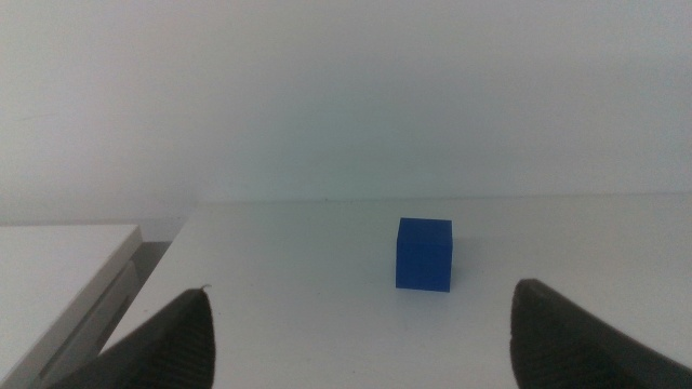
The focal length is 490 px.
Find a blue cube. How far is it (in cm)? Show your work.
Pixel: (424, 255)
Edges: (421, 289), (426, 219)
Apparent size = sqrt((426 - 421)^2 + (289 - 219)^2) = 70 px
True size: about 6.8 cm
Depth = focal length * true size / apparent size = 490 * 6.8 / 70 = 47.6 cm
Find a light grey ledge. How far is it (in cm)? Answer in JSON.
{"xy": [64, 270], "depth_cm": 51.6}
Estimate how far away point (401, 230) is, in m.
0.468
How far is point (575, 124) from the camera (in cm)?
59.6
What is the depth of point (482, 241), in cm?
53.9
